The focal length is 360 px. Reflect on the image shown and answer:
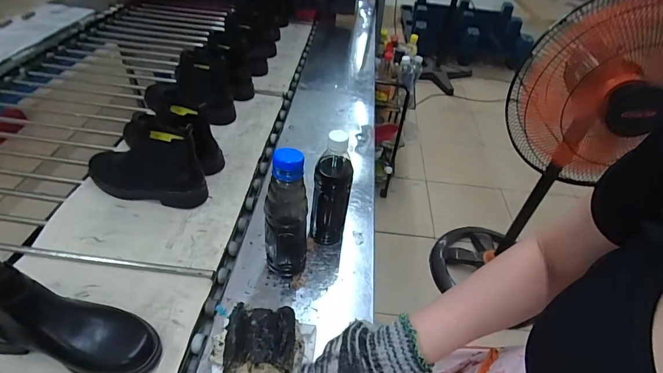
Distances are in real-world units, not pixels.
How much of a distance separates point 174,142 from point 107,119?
1.378 ft

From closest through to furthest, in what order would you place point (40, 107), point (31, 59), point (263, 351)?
point (263, 351) → point (40, 107) → point (31, 59)

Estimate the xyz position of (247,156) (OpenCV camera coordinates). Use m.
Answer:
(-0.196, -0.070, 0.835)

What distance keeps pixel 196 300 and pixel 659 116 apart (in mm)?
954

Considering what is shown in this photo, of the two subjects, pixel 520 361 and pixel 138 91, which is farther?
pixel 138 91

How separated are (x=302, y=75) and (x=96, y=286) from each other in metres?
0.824

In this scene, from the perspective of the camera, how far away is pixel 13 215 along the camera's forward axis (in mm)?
665

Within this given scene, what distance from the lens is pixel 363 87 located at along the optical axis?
1056 mm

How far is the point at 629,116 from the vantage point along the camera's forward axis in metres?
0.735

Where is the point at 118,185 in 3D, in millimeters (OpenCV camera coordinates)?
(-407, -2, 683)

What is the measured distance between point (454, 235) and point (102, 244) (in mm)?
1342

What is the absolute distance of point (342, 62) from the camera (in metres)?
1.201

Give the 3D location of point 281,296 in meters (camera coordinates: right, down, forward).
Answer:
(-0.076, 0.168, 0.545)

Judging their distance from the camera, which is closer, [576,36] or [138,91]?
[576,36]

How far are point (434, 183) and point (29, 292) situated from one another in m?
1.655

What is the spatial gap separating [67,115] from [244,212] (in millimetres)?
597

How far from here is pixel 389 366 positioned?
360 mm

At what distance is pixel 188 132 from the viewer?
623mm

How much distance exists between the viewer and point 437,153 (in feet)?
6.494

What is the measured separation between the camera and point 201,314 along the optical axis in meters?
0.548

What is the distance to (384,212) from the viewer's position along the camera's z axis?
1.764m

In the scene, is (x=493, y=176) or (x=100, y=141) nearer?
(x=100, y=141)

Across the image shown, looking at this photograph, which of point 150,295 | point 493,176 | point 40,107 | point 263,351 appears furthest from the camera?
point 493,176
